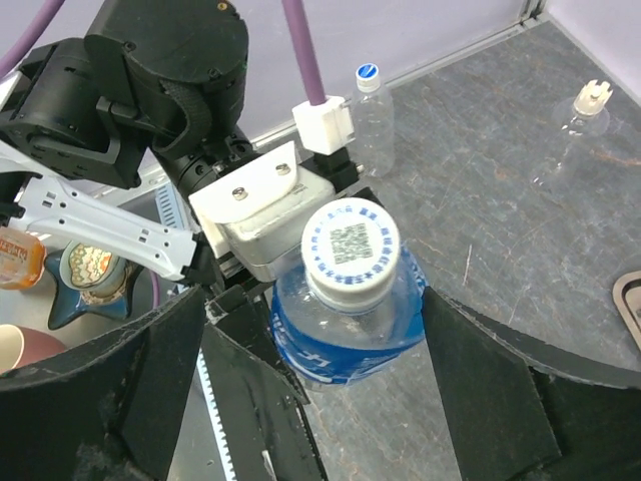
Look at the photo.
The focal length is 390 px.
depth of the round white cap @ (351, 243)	11.4 cm
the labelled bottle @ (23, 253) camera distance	68.5 cm
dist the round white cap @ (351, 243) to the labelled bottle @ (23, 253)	78.1 cm
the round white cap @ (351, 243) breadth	2.8 cm
